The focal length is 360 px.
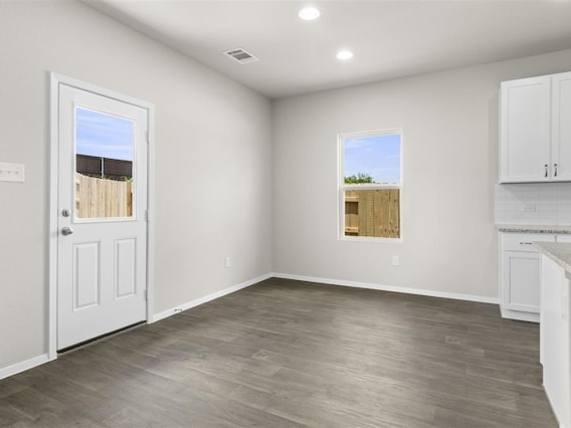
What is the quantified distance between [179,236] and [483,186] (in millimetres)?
3540

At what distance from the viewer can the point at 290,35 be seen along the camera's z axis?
3463 millimetres

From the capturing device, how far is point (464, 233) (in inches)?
172

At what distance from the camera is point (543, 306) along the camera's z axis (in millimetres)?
2162

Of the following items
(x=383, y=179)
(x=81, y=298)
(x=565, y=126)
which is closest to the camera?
(x=81, y=298)

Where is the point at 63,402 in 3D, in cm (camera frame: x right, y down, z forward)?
(-131, 111, 206)

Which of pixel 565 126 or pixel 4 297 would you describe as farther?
pixel 565 126

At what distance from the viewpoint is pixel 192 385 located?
2.28 m

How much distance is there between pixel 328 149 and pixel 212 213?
6.50ft

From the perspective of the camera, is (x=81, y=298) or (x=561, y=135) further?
(x=561, y=135)

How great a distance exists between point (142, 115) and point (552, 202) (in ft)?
14.3

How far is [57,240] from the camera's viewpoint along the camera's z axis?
2666 millimetres

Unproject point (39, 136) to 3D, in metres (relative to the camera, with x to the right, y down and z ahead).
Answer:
(-1.79, -0.57, 2.54)

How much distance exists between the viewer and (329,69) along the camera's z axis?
4.36m

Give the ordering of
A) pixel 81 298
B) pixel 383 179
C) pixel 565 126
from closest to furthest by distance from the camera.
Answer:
pixel 81 298, pixel 565 126, pixel 383 179

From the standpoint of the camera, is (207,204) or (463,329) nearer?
(463,329)

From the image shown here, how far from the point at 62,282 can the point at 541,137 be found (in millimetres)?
4596

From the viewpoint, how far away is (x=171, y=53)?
3713 millimetres

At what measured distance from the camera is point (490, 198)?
13.8 feet

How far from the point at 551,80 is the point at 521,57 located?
0.61 metres

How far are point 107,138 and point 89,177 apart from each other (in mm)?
386

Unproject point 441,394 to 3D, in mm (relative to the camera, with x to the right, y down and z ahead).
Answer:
(952, 1101, 2202)

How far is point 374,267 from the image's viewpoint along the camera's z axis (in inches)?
194
